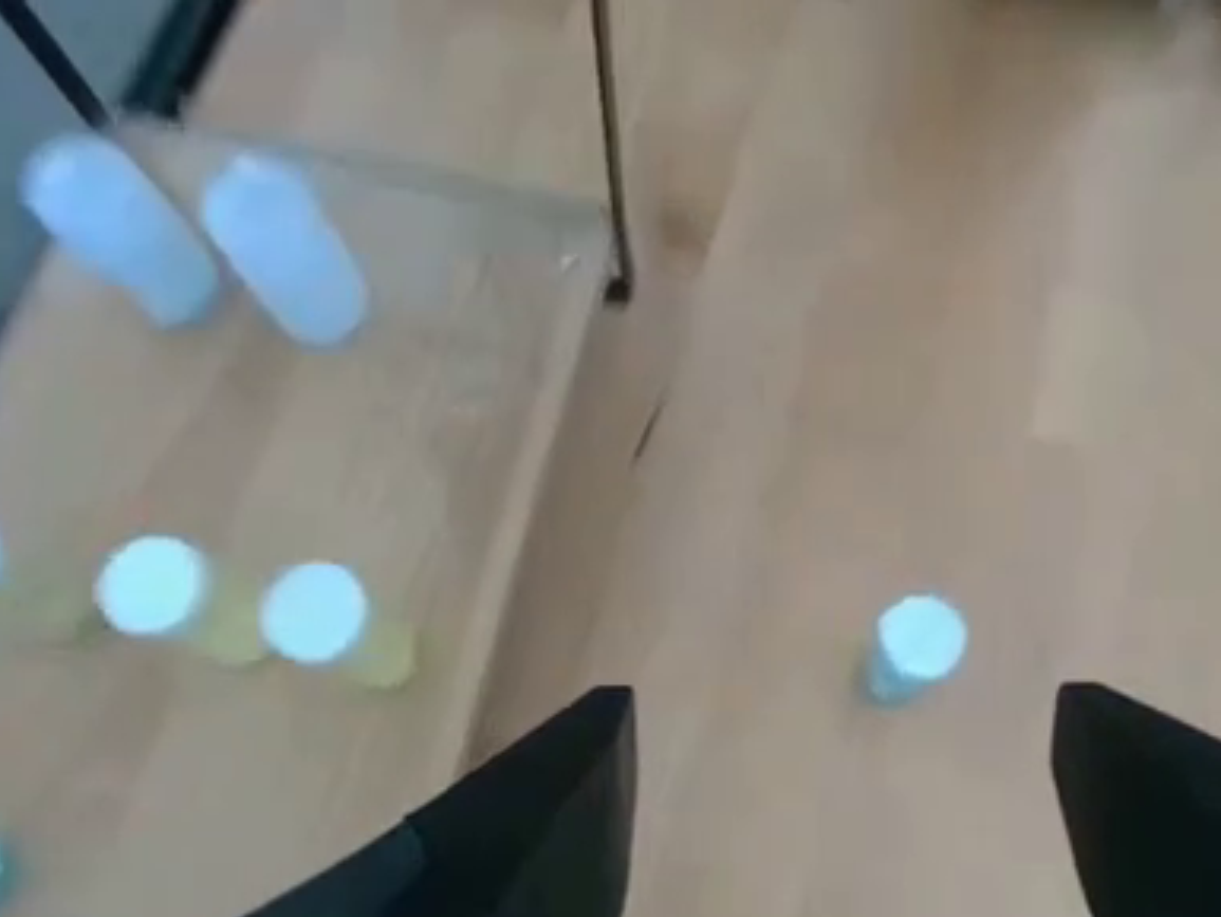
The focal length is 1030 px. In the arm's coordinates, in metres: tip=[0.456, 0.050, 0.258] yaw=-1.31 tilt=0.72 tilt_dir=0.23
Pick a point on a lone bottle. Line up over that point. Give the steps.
Lone bottle: pixel (918, 648)
Where the gripper would land: (757, 883)
Gap right in the image ~ 0.046 m
Gap up in the image ~ 0.065 m
Image right, in the arm's axes = (cos(yaw), sin(yaw)) = (cos(-1.31), sin(-1.31)) = (0.258, -0.966)
Image up, in the arm's axes = (-sin(yaw), cos(yaw)) = (0.966, 0.258)
Move = gap right * image right + gap up * image up = 0.046 * (0.258, -0.966) + 0.065 * (0.966, 0.258) = (0.075, -0.028) m
Target = tip + move = (0.456, 0.050) + (0.075, -0.028) = (0.531, 0.022) m
Distance to move = sqrt(0.075**2 + (-0.028)**2) = 0.080 m
Already lined up (within 0.02 m)? 0.080 >= 0.02, so no
